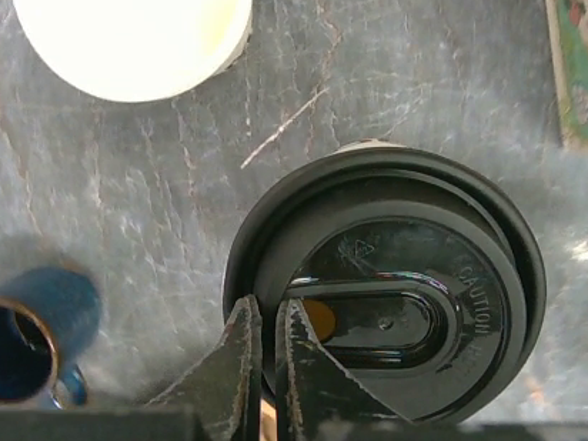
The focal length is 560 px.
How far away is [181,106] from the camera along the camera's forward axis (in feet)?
1.111

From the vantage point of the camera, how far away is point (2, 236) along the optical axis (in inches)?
14.22

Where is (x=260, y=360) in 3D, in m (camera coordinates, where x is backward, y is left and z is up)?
(-0.100, 0.006, -0.025)

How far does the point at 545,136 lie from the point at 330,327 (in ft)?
0.793

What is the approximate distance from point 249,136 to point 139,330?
5.87 inches

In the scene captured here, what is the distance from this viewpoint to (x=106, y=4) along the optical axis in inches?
8.10

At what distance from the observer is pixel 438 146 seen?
336 millimetres

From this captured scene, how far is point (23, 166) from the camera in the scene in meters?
0.351

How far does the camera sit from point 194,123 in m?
0.340

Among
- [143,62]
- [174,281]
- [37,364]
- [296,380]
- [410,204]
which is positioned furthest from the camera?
[174,281]

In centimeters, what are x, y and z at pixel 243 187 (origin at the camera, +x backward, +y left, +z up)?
(-34.7, 3.1, 2.0)

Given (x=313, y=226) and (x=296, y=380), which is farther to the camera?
(x=313, y=226)

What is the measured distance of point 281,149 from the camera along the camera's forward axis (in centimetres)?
34.1

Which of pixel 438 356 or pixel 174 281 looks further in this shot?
pixel 174 281

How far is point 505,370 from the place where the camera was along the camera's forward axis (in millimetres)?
152

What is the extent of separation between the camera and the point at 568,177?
1.102ft

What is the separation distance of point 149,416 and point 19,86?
0.359 m

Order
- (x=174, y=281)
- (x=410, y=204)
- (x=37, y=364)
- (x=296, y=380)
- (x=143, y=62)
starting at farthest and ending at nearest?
1. (x=174, y=281)
2. (x=37, y=364)
3. (x=143, y=62)
4. (x=410, y=204)
5. (x=296, y=380)

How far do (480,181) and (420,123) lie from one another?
7.66 inches

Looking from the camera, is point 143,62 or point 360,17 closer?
point 143,62

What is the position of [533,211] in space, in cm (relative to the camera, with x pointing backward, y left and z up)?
(-34.1, -14.4, 0.5)

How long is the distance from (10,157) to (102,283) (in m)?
0.098

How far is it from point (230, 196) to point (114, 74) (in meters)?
0.146
